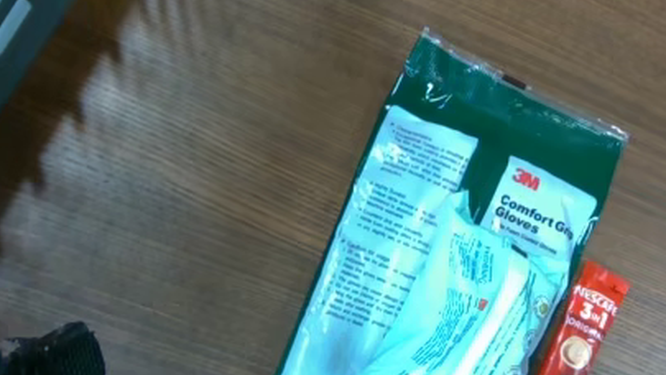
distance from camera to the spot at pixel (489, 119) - 286 mm
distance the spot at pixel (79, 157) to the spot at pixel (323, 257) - 133 mm
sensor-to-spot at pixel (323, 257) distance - 279 mm
